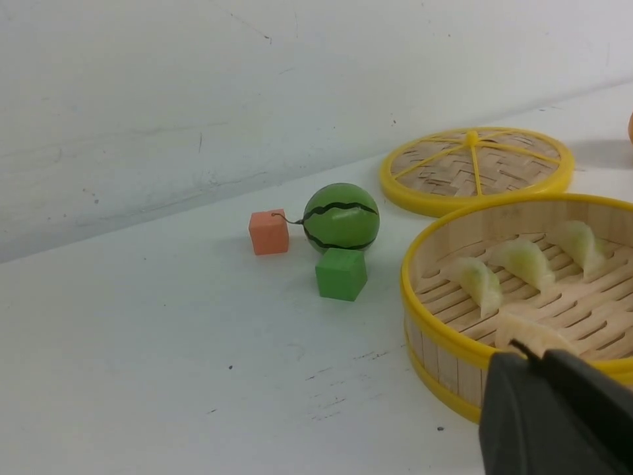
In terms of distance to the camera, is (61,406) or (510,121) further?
(510,121)

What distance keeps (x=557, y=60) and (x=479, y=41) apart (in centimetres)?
13.5

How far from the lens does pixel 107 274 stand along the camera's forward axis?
0.65 meters

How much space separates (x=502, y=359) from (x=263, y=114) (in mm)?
666

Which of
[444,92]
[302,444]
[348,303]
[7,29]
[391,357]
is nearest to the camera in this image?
[302,444]

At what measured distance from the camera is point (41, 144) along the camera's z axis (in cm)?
67.3

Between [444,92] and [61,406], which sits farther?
[444,92]

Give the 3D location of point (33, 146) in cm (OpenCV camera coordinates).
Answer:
(-32.2, -10.4, 67.1)

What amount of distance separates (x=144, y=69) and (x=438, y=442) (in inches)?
20.05

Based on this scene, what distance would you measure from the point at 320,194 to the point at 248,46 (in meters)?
0.23

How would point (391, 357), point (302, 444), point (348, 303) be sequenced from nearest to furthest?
point (302, 444) < point (391, 357) < point (348, 303)

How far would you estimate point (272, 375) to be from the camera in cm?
46.8

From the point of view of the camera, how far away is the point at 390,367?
0.46 m

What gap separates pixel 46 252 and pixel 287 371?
0.40 m

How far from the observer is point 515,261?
0.48 metres

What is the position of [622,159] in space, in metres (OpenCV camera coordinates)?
(0.349, -0.089, 0.696)

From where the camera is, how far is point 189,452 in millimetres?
414

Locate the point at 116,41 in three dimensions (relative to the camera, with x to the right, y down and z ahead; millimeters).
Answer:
(-218, -214, 648)

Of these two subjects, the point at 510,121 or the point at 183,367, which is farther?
the point at 510,121

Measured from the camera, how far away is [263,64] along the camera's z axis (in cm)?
71.7

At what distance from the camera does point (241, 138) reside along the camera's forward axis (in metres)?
0.75

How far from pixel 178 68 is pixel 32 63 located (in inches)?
6.04

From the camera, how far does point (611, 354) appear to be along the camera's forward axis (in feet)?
1.29
